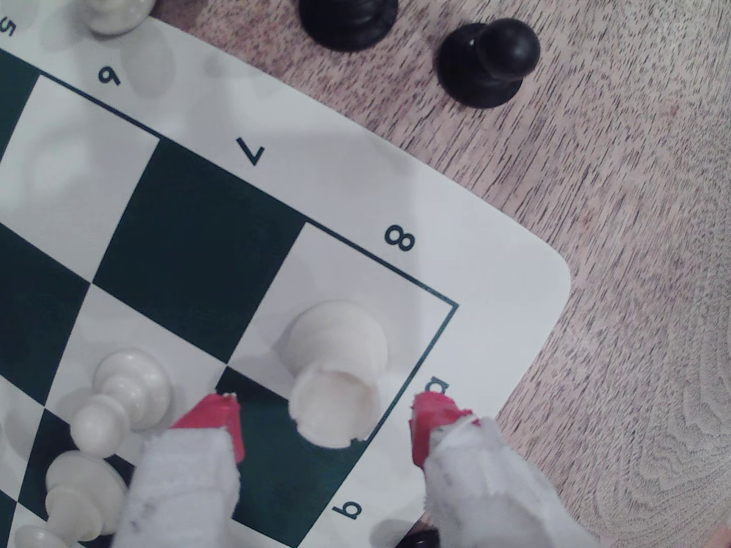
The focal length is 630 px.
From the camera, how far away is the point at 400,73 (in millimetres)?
126

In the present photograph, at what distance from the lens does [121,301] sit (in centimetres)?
13.2

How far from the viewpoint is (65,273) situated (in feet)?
0.43

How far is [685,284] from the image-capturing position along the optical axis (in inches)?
5.27

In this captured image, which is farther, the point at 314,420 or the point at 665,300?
the point at 665,300

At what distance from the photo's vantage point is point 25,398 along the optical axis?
13.6cm

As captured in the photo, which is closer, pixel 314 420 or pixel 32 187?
pixel 314 420

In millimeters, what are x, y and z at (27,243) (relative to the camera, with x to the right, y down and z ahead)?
(-80, -8, 129)

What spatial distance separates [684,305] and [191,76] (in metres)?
0.13

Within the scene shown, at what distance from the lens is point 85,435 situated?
107 mm

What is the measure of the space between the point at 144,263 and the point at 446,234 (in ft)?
0.21

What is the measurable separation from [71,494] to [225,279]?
6.5 cm

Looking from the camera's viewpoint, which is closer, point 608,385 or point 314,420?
point 314,420

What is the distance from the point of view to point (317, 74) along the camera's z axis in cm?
12.6

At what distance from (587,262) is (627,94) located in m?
0.04

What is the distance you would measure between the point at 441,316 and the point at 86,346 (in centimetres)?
8.2

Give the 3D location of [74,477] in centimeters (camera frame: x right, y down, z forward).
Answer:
(-7.1, 4.9, 13.0)

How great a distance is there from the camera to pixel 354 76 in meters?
0.13

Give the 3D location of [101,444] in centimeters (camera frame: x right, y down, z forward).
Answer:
(-5.1, 3.3, 10.8)

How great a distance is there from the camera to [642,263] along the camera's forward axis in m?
0.13

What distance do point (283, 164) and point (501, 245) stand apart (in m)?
0.05
